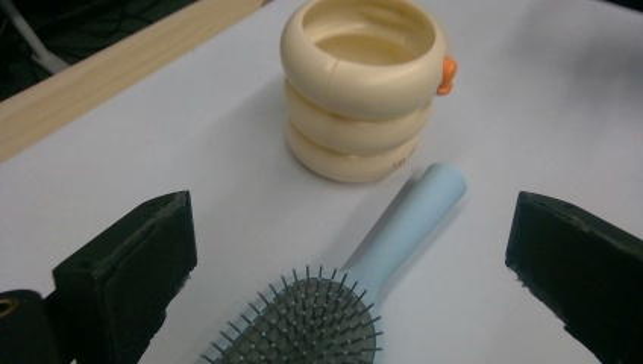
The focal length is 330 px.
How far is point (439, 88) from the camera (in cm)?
19.1
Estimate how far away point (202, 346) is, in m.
0.183
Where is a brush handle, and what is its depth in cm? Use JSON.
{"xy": [435, 193], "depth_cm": 21.7}
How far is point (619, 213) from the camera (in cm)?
24.9
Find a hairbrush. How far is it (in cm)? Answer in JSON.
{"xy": [311, 322], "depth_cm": 16.7}
